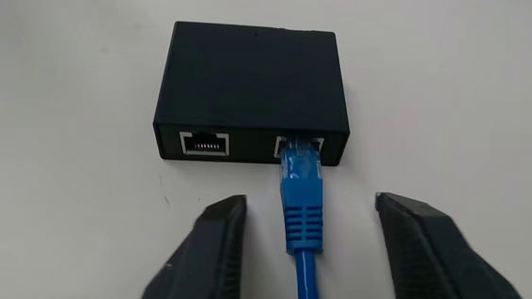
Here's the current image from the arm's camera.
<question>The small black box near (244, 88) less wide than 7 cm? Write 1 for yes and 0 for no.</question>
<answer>1</answer>
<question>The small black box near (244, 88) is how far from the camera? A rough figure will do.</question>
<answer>I'd say 12 cm.</answer>
